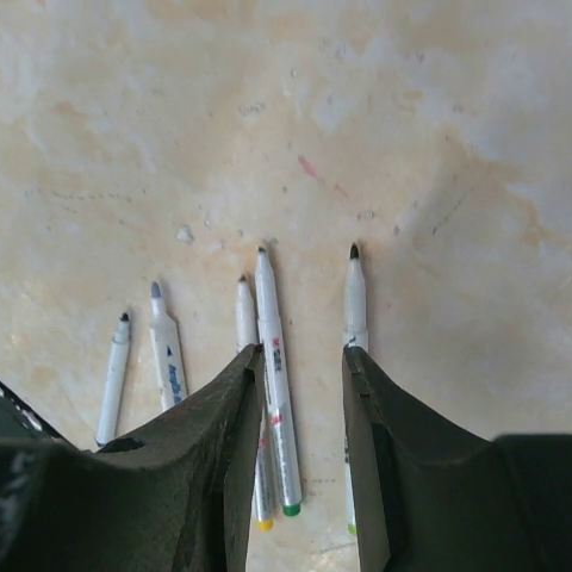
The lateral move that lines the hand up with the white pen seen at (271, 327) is 0.016 metres to the left.
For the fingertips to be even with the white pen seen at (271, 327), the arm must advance 0.036 metres.
